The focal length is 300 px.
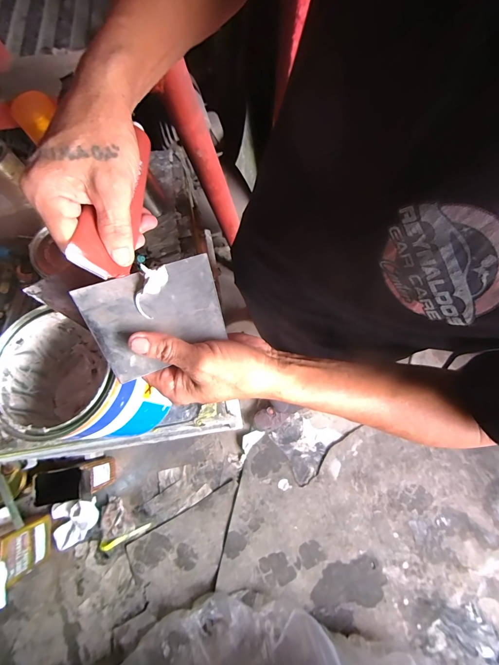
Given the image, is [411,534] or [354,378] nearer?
[354,378]

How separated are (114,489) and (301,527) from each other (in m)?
0.749

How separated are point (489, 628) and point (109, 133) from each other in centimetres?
173.3

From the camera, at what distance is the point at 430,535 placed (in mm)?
1152

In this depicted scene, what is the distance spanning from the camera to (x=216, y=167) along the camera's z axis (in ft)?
2.621

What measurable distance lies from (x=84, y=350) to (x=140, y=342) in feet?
0.989

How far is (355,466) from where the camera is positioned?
122.4 cm

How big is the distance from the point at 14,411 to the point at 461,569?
1547 mm

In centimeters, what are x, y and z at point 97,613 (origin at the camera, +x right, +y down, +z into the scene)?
(-55.1, 102.0, 109.2)

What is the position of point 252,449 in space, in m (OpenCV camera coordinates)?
(0.011, 0.487, 1.248)

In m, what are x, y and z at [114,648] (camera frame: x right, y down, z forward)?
(-0.477, 1.115, 1.062)

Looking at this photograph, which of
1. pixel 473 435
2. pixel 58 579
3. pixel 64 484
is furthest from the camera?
pixel 58 579

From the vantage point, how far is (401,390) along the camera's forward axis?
0.995 ft

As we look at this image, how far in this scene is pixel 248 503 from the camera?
1188 mm

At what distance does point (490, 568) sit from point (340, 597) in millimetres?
578

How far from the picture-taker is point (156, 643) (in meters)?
1.030

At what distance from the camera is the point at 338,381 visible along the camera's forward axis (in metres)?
0.292

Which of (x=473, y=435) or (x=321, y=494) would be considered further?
(x=321, y=494)

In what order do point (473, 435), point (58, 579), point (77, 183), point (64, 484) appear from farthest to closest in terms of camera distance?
point (58, 579) > point (64, 484) > point (473, 435) > point (77, 183)

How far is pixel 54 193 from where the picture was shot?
0.209m

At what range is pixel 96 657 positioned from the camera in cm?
105.7

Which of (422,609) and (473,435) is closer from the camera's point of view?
(473,435)

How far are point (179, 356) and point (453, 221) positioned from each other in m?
0.208
